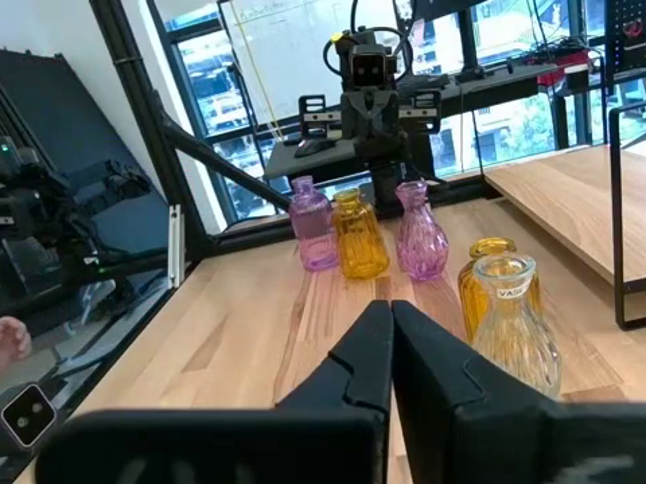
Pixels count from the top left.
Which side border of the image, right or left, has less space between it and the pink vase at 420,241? right
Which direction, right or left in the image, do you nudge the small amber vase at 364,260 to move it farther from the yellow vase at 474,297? left
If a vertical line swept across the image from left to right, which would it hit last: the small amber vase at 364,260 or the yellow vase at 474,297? the yellow vase
